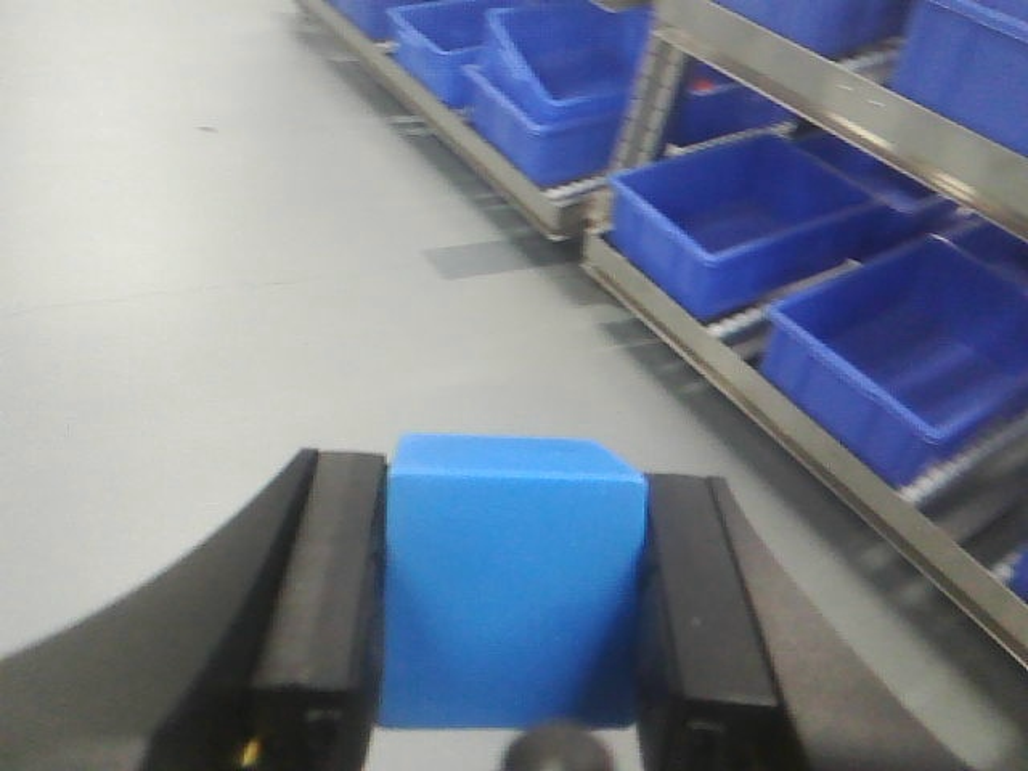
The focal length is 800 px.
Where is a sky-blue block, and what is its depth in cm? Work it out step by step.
Pixel: (516, 537)
Opposite edges: (508, 727), (518, 440)
Span in pixels = √((518 − 508)² + (727 − 440)²) = 287 px
Actual span ≈ 4.1 cm
Distance from the camera = focal length × actual span / span in pixels = 800 × 4.1 / 287 = 11.4 cm
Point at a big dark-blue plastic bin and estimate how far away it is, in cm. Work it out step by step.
Pixel: (901, 354)
Opposite edges: (853, 272), (966, 443)
Span in pixels = √((966 − 853)² + (443 − 272)²) = 205 px
Actual span ≈ 35.9 cm
Distance from the camera = focal length × actual span / span in pixels = 800 × 35.9 / 205 = 140.1 cm
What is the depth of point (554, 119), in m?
1.767
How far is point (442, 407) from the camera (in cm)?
152.2
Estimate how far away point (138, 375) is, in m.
1.419
